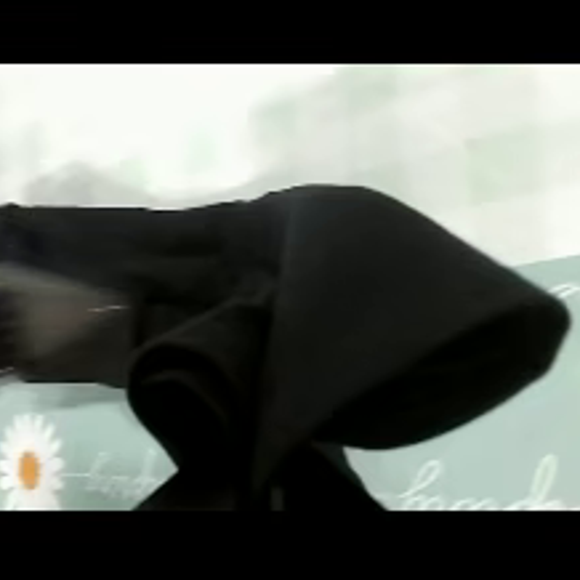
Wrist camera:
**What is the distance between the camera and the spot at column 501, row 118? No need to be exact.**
about 37 cm

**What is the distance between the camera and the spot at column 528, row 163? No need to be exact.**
about 36 cm

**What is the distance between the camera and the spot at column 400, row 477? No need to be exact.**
about 38 cm

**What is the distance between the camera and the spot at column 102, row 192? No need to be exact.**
about 58 cm

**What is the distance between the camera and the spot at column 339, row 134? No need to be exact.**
about 43 cm

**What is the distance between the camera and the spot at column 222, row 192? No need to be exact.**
about 49 cm

